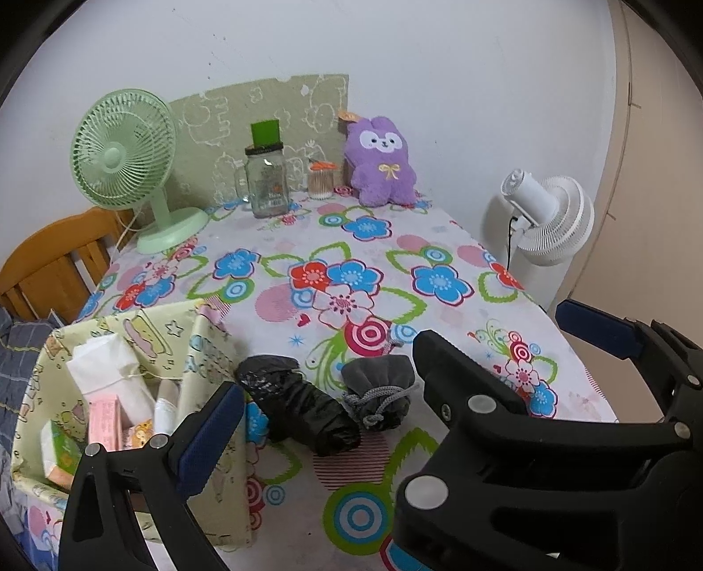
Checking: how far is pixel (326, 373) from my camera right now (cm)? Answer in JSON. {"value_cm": 23.6}
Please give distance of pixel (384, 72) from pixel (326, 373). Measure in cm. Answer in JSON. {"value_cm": 62.6}
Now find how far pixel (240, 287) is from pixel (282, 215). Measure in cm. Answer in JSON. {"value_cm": 22.2}
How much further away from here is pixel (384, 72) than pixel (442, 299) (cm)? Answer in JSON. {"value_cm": 16.7}
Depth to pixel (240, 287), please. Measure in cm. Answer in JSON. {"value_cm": 33.4}
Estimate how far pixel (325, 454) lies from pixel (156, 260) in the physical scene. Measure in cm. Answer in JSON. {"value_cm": 44.9}
